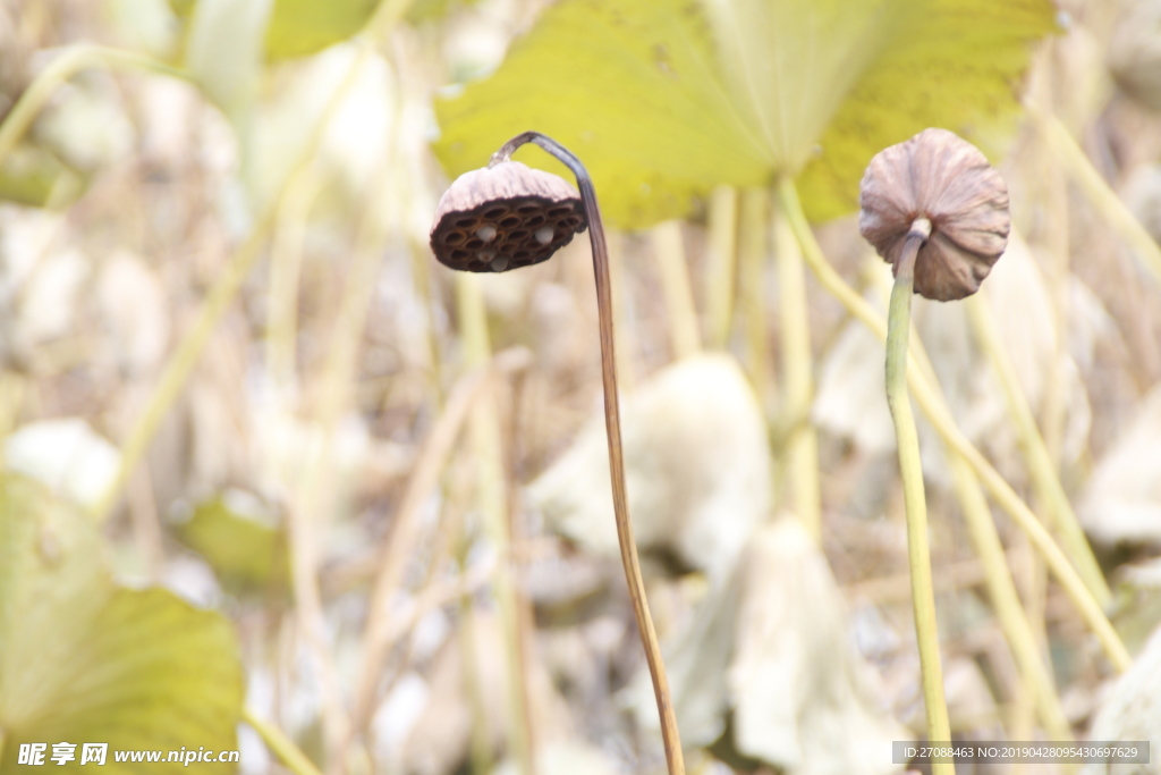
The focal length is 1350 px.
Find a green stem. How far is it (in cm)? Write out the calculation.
Location: (915, 488)
Endpoints: (915, 224), (938, 772)
Apparent size = √((938 − 915)² + (772 − 224)²) = 548 px
Real size ≈ 30.0 cm
Depth = focal length × real size ÷ apparent size = 1350 × 30.0 ÷ 548 = 73.9 cm
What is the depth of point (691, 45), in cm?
97.5
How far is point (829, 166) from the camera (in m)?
1.131
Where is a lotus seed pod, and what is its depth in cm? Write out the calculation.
Location: (941, 201)
Endpoints: (900, 143), (979, 288)
Apparent size = √((979 − 900)² + (288 − 143)²) = 165 px
Real size ≈ 9.2 cm
Depth = focal length × real size ÷ apparent size = 1350 × 9.2 ÷ 165 = 75.3 cm
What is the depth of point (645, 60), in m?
0.990
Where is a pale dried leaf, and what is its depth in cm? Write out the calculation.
Location: (672, 469)
Endpoints: (557, 529), (763, 420)
Apparent size = √((763 − 557)² + (529 − 420)²) = 233 px
Real size ≈ 22.7 cm
Depth = focal length × real size ÷ apparent size = 1350 × 22.7 ÷ 233 = 131.5 cm
